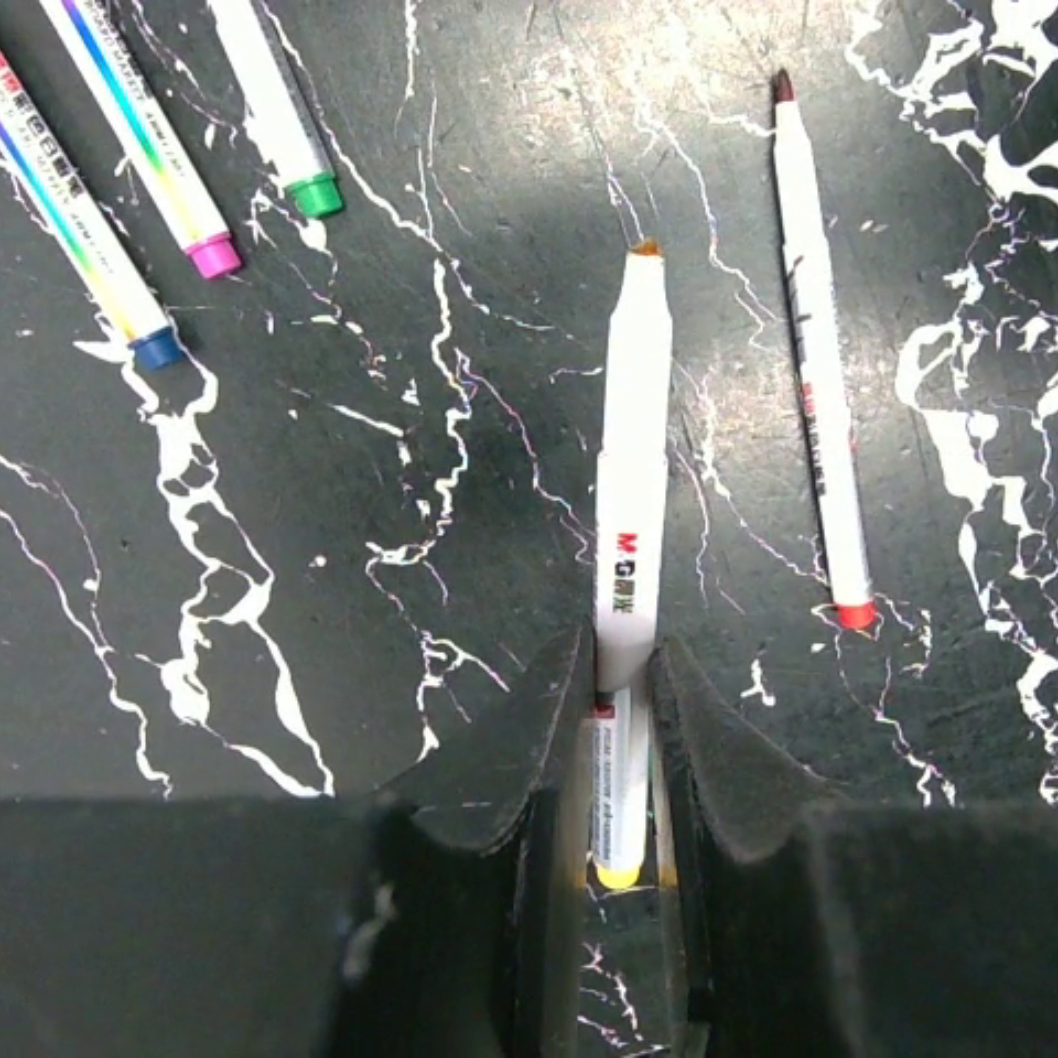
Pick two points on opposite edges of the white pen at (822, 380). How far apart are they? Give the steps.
Real span: about 13.4 cm
Endpoints: (783, 71), (854, 626)
Span in the image = sqrt((854 - 783)^2 + (626 - 71)^2) = 560 px
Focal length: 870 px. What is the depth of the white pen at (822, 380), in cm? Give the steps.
Depth = focal length * real span / span in the image = 870 * 13.4 / 560 = 20.8 cm
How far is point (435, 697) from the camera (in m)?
0.242
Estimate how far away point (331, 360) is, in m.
0.206
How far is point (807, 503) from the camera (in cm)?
22.5
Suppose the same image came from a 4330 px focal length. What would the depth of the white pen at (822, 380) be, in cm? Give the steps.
Depth = focal length * real span / span in the image = 4330 * 13.4 / 560 = 103.6 cm
